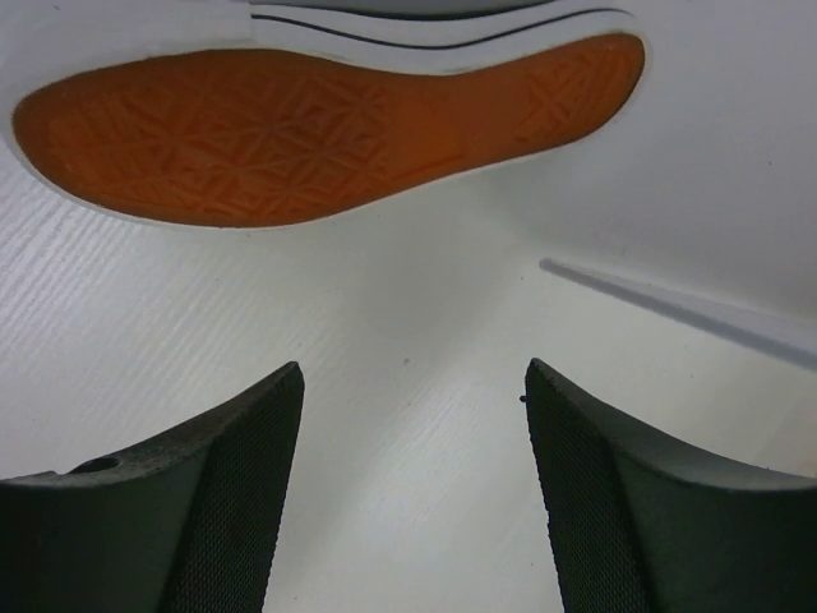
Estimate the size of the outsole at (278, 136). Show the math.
Real span ≈ 23.4 cm
Opposite edges: (20, 147), (604, 123)
Span in pixels = √((604 - 20)² + (147 - 123)²) = 584 px
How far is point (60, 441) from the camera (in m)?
0.225
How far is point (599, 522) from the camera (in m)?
0.088
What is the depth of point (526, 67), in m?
0.197
